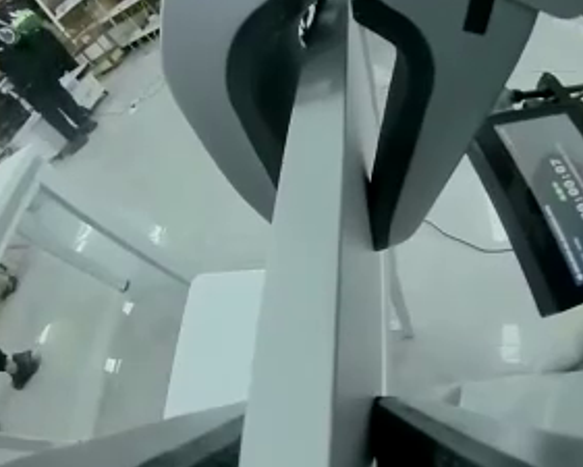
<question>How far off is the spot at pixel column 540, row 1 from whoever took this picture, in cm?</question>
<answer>5.2</answer>
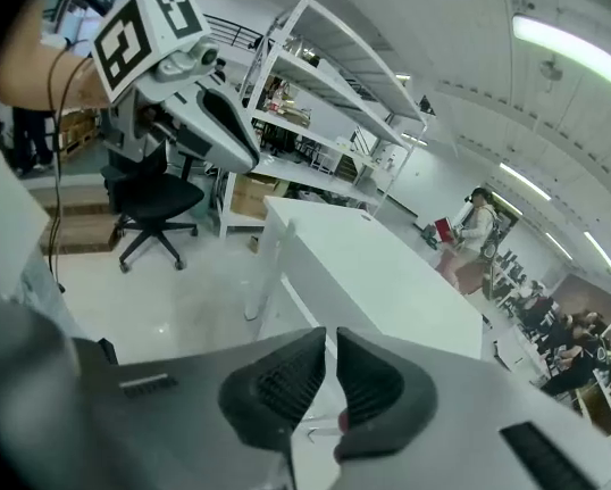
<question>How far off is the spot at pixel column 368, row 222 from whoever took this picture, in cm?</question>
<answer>81.1</answer>
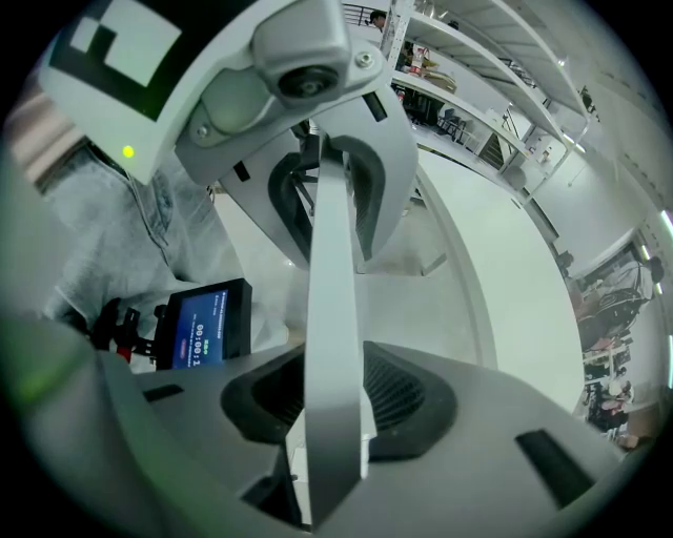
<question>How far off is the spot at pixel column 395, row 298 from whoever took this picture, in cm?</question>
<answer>99.9</answer>
